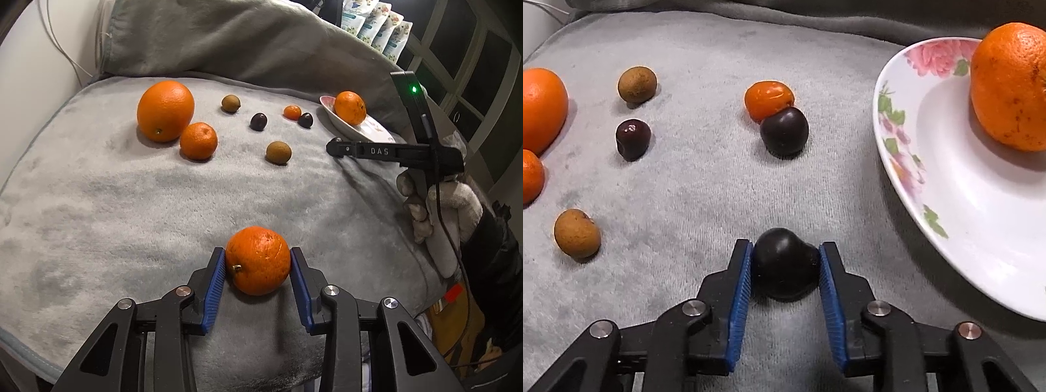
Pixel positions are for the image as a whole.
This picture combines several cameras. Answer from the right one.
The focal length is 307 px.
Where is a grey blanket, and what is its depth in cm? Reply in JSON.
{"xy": [691, 207], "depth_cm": 14.7}
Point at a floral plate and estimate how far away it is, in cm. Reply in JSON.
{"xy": [1003, 237], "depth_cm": 11.4}
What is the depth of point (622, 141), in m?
0.161
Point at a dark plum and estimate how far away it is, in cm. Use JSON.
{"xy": [785, 270], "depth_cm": 10.7}
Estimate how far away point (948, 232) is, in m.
0.101
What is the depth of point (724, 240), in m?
0.135
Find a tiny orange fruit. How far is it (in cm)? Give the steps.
Position in the image: (768, 99)
Edges: (746, 108), (788, 87)
Span in pixels = sqrt((788 - 746)^2 + (108 - 87)^2) = 47 px
Physical span ≈ 2.6 cm
Depth = focal length * physical span / span in pixels = 307 * 2.6 / 47 = 17.0 cm
